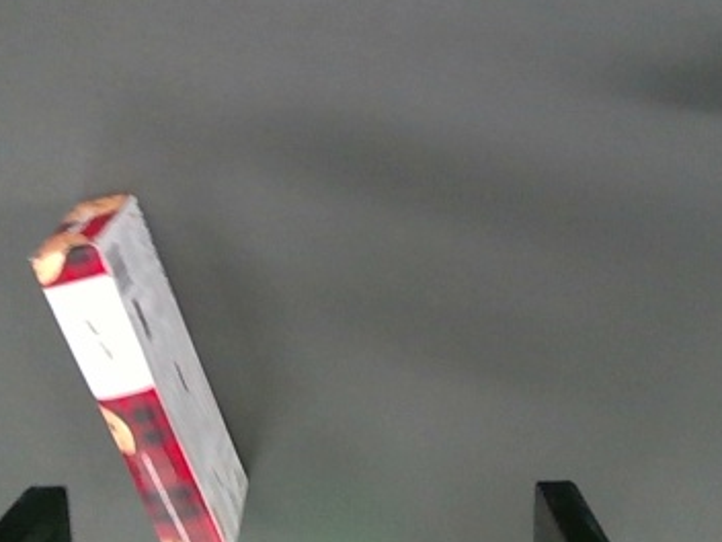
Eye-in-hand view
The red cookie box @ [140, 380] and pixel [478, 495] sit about 279 millimeters from each other.
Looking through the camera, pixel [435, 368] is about 563 millimeters away.
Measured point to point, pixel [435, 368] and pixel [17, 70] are 334 millimeters apart.
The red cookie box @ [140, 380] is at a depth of 475 millimeters.
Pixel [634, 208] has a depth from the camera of 505 millimeters.
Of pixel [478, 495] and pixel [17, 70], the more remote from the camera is pixel [478, 495].
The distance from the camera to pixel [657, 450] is 590 millimeters.
